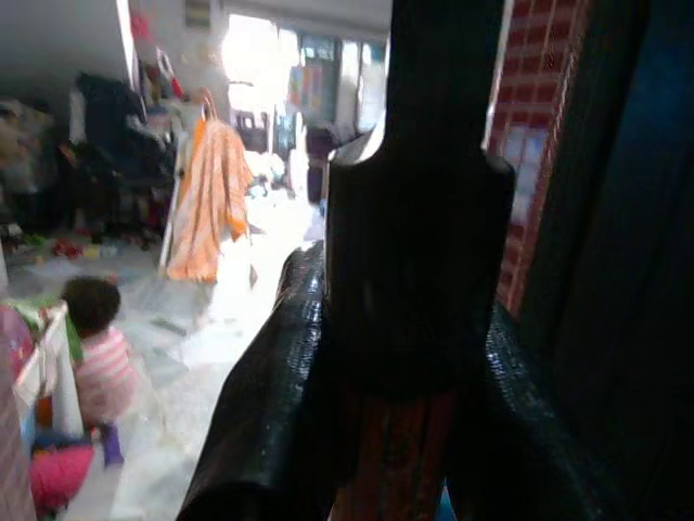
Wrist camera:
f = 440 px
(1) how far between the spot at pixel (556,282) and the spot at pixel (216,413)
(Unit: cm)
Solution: 91.5 cm
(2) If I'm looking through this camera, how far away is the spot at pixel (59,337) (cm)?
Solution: 112.7 cm
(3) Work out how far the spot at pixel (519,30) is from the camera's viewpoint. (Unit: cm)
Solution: 86.1 cm
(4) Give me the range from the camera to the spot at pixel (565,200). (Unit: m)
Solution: 0.806 m
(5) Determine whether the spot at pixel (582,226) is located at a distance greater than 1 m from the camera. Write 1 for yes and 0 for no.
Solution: 0
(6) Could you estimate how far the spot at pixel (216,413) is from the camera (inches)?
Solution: 2.3 in
